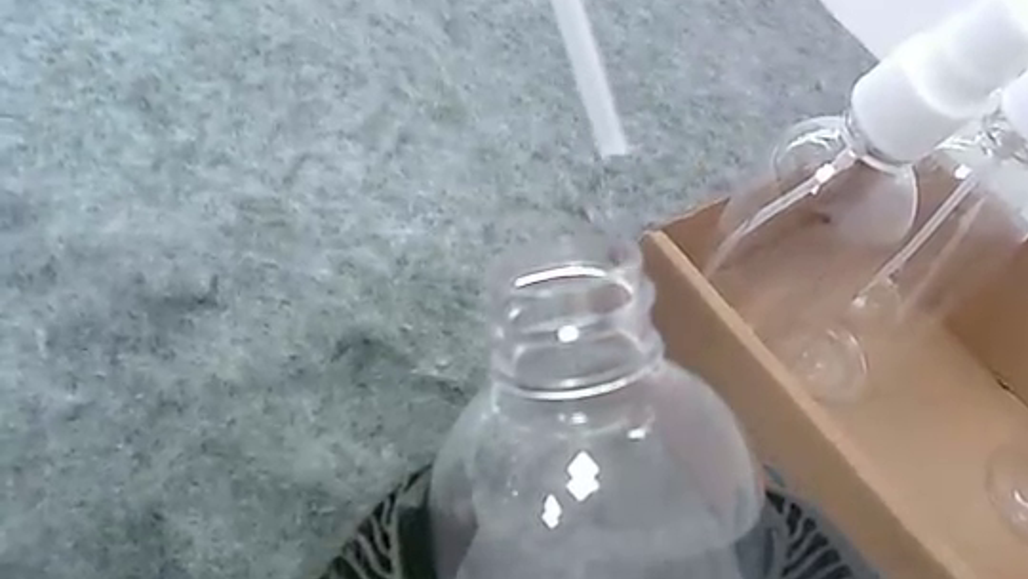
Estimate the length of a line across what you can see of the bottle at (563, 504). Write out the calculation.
True span: about 4.4 cm
Opposite edges: (431, 502), (760, 508)
Span in the image = sqrt((760 - 431)^2 + (508 - 502)^2) = 329 px
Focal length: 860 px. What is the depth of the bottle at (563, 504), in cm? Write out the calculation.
Distance from the camera = focal length * true span / span in the image = 860 * 4.4 / 329 = 11.5 cm
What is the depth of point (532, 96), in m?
0.315
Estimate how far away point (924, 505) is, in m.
0.275
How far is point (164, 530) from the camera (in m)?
0.184
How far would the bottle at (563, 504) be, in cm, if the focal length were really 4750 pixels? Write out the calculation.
Distance from the camera = focal length * true span / span in the image = 4750 * 4.4 / 329 = 63.5 cm
